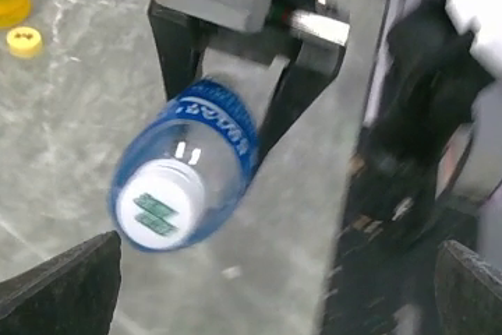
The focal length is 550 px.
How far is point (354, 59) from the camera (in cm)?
60.1
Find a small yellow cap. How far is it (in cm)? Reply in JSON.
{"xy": [24, 39], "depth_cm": 50.2}
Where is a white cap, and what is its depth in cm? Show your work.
Location: (159, 204)
Edges: (128, 237), (195, 171)
Size in the image = sqrt((195 - 128)^2 + (237 - 171)^2) = 94 px
True size: about 3.5 cm
Distance = focal length * true size / size in the image = 550 * 3.5 / 94 = 20.5 cm
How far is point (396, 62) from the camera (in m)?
0.438
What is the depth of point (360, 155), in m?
0.517
